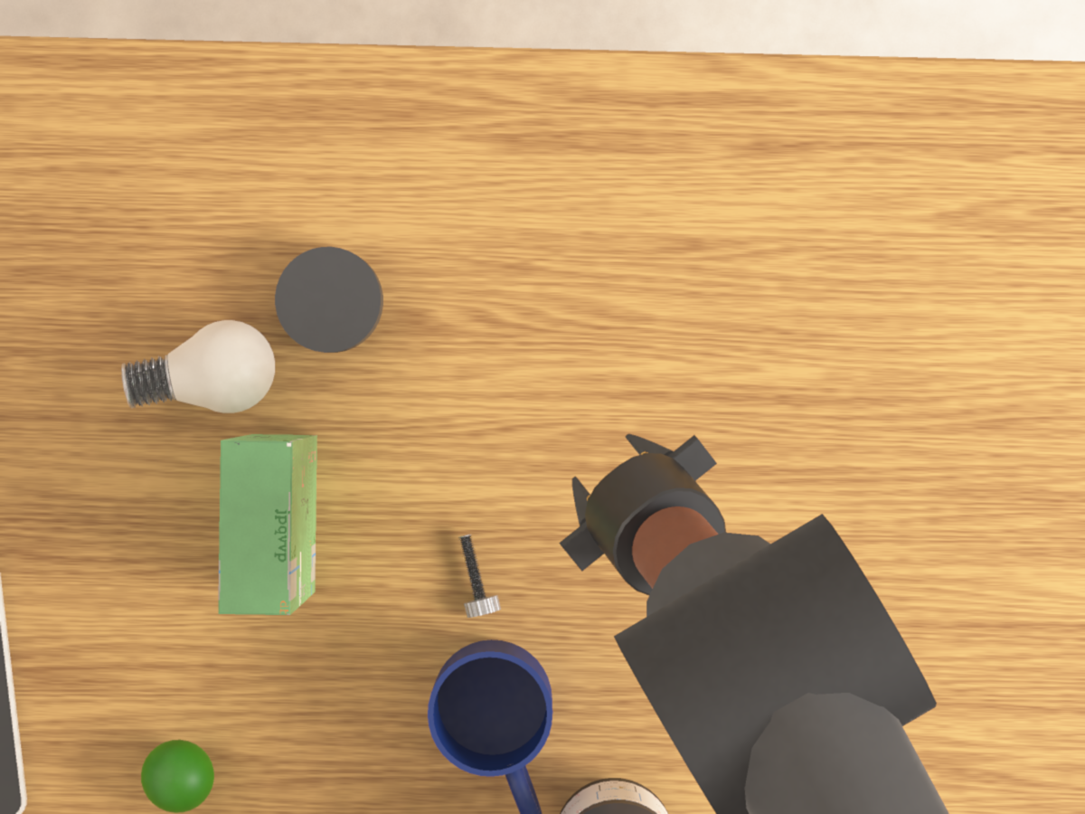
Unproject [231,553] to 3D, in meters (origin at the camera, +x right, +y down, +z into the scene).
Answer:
(-0.155, 0.073, 1.564)

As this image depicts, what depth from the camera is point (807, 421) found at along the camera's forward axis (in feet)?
5.691

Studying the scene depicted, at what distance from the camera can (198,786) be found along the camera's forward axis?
1702 millimetres

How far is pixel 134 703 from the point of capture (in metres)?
1.736

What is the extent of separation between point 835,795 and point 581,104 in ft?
1.745

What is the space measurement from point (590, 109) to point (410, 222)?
117mm

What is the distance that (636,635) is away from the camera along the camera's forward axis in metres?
1.387

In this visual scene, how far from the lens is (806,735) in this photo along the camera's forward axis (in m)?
1.345

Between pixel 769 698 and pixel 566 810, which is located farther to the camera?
pixel 566 810

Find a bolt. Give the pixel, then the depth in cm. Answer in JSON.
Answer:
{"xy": [474, 572], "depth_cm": 172.3}

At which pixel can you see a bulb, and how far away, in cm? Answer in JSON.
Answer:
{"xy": [206, 370], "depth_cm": 168.6}

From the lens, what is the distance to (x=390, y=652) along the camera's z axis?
1.736m

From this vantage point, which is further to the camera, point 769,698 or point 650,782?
point 650,782

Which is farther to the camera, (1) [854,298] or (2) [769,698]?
(1) [854,298]

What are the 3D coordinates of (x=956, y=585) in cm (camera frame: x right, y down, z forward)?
(22.9, 9.9, 173.6)

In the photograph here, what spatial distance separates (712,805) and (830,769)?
0.059 m

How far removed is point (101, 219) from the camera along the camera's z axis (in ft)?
5.688

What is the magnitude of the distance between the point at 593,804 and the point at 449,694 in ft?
0.415

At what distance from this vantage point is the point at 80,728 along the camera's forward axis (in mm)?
1736
